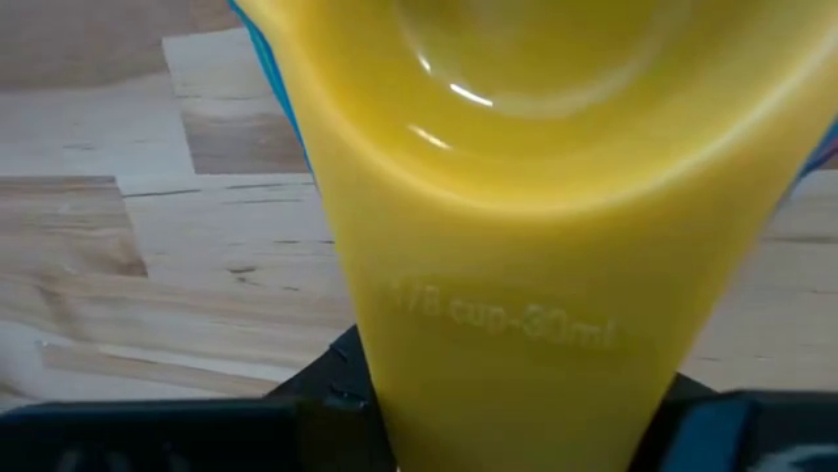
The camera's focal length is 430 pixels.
the yellow top handle near (x=504, y=327) fingertip range: 58 millimetres
